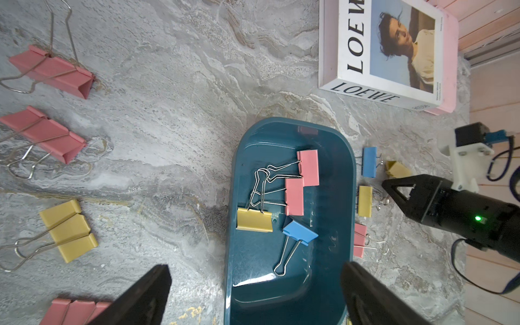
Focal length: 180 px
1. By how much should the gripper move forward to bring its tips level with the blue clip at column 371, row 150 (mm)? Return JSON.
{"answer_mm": 236}
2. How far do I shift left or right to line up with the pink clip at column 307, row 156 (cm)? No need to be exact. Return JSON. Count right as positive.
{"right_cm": 8}
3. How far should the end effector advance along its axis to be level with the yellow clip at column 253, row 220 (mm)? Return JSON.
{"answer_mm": 121}
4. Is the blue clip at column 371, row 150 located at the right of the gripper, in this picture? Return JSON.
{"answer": true}
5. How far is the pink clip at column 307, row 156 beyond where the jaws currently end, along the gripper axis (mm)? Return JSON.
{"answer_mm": 180}
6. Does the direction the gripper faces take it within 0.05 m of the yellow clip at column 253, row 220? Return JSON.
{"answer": false}
